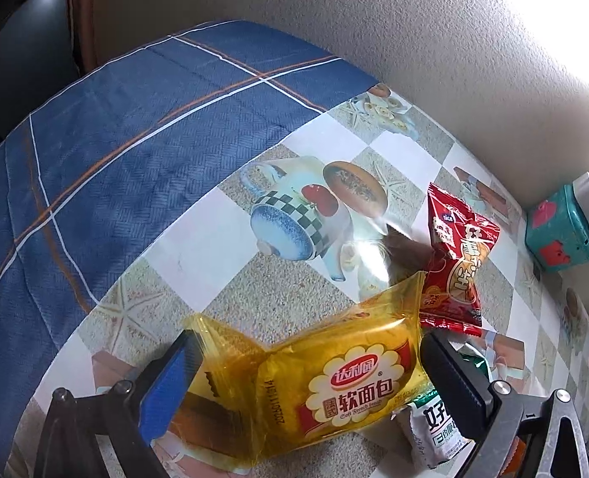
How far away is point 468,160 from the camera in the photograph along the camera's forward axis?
252 mm

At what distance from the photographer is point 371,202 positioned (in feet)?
0.594

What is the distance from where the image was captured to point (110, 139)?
16.0 centimetres

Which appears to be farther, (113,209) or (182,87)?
(182,87)

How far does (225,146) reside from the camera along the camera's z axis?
0.176 meters

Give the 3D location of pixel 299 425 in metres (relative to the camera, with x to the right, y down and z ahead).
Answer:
(0.001, 0.070, 0.080)

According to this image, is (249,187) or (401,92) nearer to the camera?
(249,187)

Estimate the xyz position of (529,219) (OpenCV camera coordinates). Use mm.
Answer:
(311, -35, 239)

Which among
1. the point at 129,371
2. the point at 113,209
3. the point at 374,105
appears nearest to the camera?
the point at 129,371

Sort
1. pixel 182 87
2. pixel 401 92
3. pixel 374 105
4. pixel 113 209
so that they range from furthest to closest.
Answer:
pixel 401 92
pixel 374 105
pixel 182 87
pixel 113 209

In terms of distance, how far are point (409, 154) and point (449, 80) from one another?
0.449 ft

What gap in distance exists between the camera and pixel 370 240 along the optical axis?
6.53 inches

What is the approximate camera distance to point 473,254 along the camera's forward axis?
0.445 ft

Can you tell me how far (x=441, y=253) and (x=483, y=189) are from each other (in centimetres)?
17.9

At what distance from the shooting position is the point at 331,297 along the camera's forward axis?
0.143 m

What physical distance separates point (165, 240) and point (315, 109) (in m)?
0.173

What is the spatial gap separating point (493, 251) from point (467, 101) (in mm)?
187

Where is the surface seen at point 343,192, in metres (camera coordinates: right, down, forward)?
(0.034, -0.033, 0.178)

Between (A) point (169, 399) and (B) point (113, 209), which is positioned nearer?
(A) point (169, 399)

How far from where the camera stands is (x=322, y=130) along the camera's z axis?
0.205 meters

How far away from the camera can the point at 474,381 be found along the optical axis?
2.27 inches

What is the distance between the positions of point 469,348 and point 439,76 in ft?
0.984

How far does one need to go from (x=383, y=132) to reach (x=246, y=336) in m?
0.216
